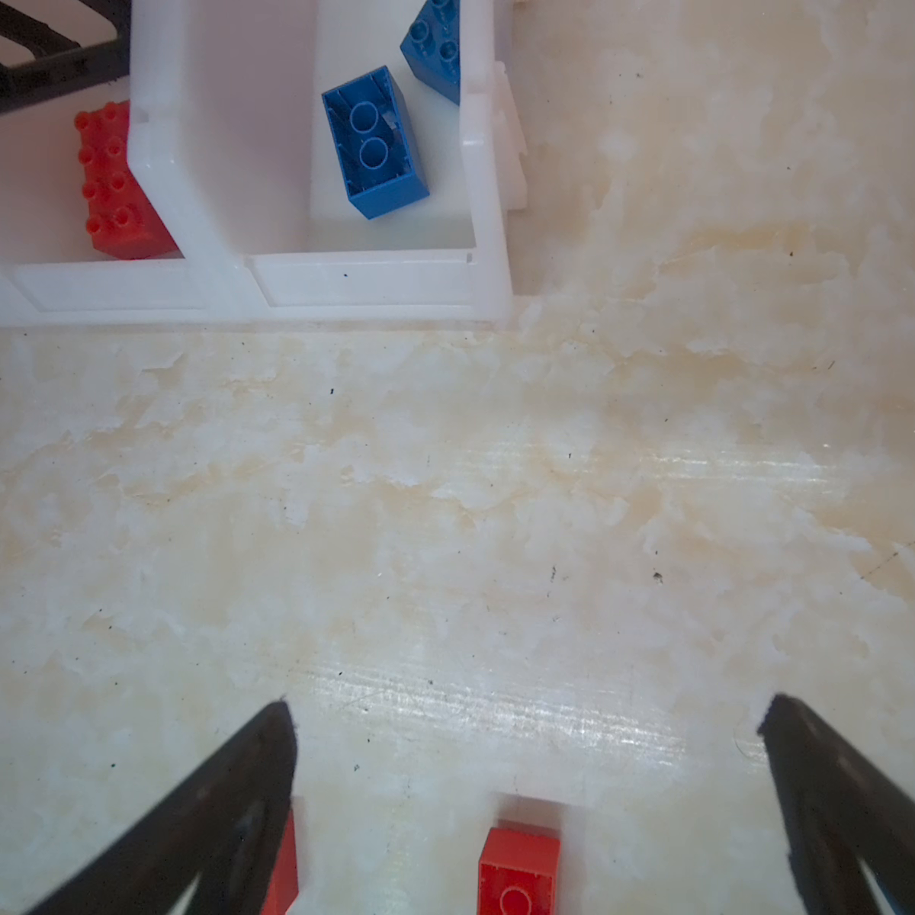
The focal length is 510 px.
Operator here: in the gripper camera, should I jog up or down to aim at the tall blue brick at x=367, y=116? up
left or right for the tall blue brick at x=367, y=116 left
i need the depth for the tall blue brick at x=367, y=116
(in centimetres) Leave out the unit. 22.9
